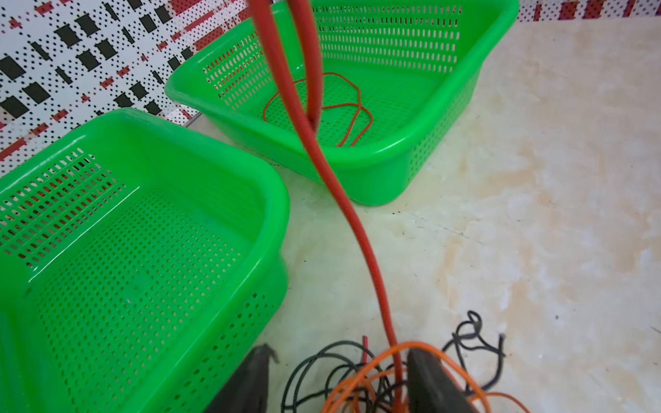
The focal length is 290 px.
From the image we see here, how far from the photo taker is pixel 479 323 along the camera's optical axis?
19.8 cm

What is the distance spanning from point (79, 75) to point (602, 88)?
2.215ft

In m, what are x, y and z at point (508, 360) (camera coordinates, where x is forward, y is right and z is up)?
(0.182, 0.113, -0.091)

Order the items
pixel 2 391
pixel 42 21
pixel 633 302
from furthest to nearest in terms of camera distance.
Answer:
pixel 42 21 → pixel 2 391 → pixel 633 302

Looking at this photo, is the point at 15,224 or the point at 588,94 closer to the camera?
the point at 588,94

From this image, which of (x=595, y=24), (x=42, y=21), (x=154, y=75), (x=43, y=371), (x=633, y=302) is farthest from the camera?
(x=154, y=75)

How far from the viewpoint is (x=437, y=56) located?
0.352m

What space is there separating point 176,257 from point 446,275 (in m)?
0.272

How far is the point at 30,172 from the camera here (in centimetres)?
33.9

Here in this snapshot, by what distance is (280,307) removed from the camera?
249 millimetres

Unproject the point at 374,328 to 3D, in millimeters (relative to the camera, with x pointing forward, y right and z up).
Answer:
(217, 33, -86)

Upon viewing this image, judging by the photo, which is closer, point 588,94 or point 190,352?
point 190,352

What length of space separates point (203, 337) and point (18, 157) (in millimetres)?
469

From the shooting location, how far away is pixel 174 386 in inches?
5.38

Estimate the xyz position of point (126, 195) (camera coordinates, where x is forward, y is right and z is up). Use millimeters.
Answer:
(404, -284, 15)

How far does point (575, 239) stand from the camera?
0.695 ft

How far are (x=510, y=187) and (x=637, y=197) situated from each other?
0.280 feet

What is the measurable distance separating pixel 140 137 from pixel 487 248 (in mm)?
391

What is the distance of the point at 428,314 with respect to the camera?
21.1 centimetres

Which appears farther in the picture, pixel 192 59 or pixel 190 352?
pixel 192 59

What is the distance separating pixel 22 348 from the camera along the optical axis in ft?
0.947

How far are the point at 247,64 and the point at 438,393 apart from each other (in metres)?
0.485

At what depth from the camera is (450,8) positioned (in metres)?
0.313
